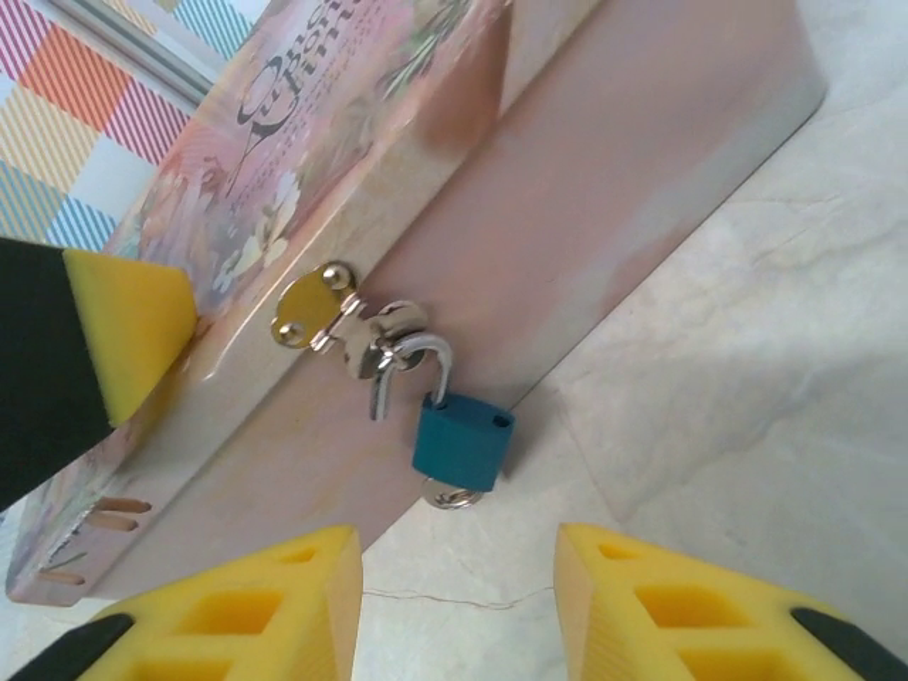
Lateral offset, tool tip to the pink tin at <610, 185>?
(1) 1.4 inches to the left
(2) 1.4 inches to the right
Answer: (2)
Give the end-effector-frame move to the brass hasp at <314, 308>, all three parts.
(1) 1.2 inches to the right, 1.1 inches down and 1.6 inches forward
(2) 1.2 inches to the left, 1.1 inches down and 1.6 inches forward
(3) 1.2 inches to the left, 1.1 inches up and 1.6 inches forward
(4) 1.2 inches to the right, 1.1 inches up and 1.6 inches forward
Answer: (3)
Please estimate how far the pink tin at <610, 185> lies ahead of the gripper tips along its pointing axis.
(1) 1.4 inches
(2) 2.6 inches
(3) 0.7 inches
(4) 4.9 inches
Answer: (2)
Give the distance from the end effector fingertips to the teal padlock at <461, 441>.
(1) 2.0 inches
(2) 1.1 inches
Answer: (1)
